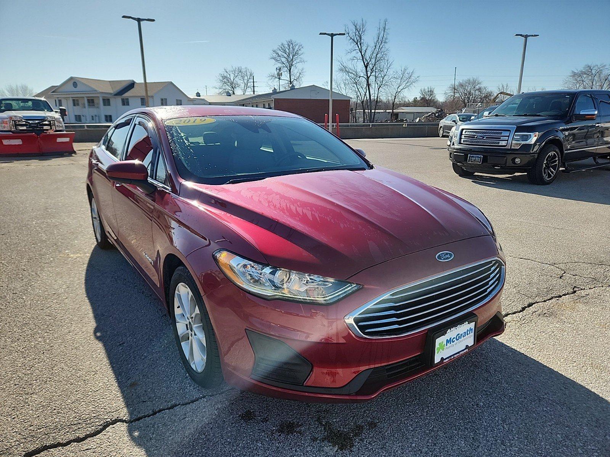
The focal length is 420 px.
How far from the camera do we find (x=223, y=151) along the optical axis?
122 inches

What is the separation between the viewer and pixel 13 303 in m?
3.52

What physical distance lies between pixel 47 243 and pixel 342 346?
468 centimetres

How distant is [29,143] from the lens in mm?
14773

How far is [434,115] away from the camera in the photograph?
184 ft

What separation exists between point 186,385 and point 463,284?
1.67 m

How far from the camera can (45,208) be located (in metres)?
6.95

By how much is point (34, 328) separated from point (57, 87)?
70015 millimetres

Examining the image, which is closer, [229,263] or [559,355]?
[229,263]

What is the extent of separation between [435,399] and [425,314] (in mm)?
664

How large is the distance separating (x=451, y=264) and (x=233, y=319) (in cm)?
110

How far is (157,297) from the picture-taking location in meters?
3.01

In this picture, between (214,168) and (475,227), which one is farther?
(214,168)

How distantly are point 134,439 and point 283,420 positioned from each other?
29.3 inches

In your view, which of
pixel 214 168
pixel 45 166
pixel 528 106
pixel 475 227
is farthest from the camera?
pixel 45 166

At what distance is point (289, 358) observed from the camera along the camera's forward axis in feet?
6.18

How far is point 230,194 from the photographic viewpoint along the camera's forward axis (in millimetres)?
2510

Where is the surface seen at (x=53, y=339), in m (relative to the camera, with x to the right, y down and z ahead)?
(-1.79, 0.79, 2.98)

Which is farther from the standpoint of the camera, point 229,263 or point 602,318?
point 602,318

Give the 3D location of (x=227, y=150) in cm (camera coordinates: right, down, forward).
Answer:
(-58, -58, 312)

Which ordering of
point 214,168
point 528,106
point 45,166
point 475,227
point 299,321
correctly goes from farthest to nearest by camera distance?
point 45,166 → point 528,106 → point 214,168 → point 475,227 → point 299,321

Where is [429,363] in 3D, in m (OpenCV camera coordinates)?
(0.60, 0.65, 2.04)

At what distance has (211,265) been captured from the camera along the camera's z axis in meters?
2.07
